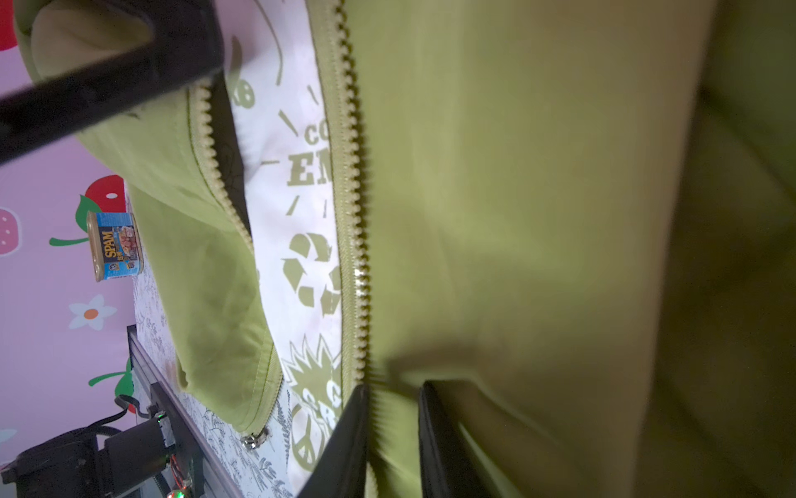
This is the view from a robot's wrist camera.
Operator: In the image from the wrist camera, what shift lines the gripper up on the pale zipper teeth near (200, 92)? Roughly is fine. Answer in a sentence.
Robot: The in-plane displacement between the gripper axis and the pale zipper teeth near (200, 92) amounts to 6 centimeters to the left and 9 centimeters up.
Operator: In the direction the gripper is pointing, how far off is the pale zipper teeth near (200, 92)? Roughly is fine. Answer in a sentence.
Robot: Counting only the direction the gripper points, the pale zipper teeth near (200, 92) is ahead of the jaw tips by 4 centimeters.
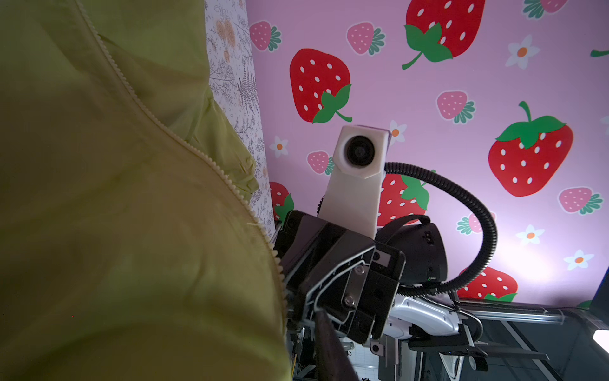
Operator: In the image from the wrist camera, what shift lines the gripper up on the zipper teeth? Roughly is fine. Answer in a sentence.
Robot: The in-plane displacement between the gripper axis and the zipper teeth amounts to 11 centimeters to the left and 9 centimeters up.
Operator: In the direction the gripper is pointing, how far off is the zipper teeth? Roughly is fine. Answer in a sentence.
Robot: Counting only the direction the gripper points, the zipper teeth is ahead of the jaw tips by 10 centimeters.
